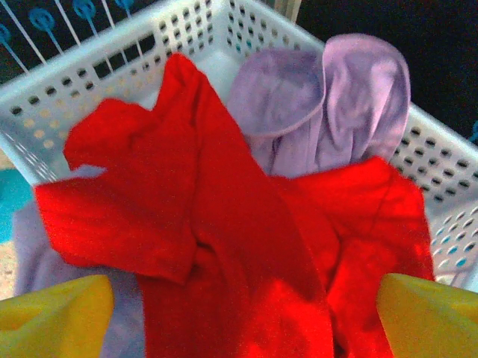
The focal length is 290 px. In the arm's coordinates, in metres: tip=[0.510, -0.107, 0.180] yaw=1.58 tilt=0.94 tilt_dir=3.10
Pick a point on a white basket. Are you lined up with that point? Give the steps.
White basket: at (218, 33)
Spot straight below the gripper: (241, 296)
Offset right in the picture ≈ -0.017 m
Offset up in the picture ≈ 0.290 m
Picture right, in the arm's axes = (cos(yaw), sin(yaw)) = (cos(1.58), sin(1.58)) = (-0.009, 1.000)
Picture up, in the arm's axes = (-sin(yaw), cos(yaw)) = (-1.000, -0.009)
Move = offset right * picture right + offset up * picture up = -0.017 * (-0.009, 1.000) + 0.290 * (-1.000, -0.009) = (-0.290, -0.020) m
New position = tip + move = (0.510, -0.107) + (-0.290, -0.020) = (0.220, -0.127) m
Distance to move = sqrt((-0.290)^2 + (-0.020)^2) = 0.291 m
Lined up (within 0.02 m)? 0.291 >= 0.02, so no
